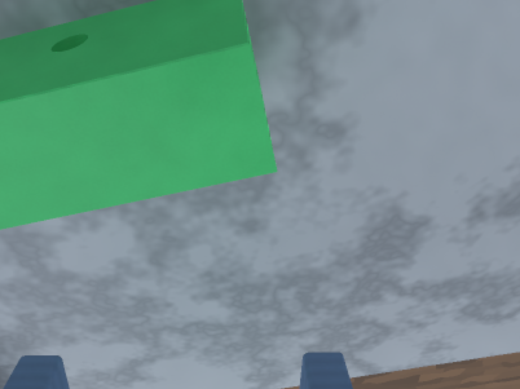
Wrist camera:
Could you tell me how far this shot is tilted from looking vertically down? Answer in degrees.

43 degrees

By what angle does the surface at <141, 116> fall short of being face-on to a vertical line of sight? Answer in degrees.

0 degrees

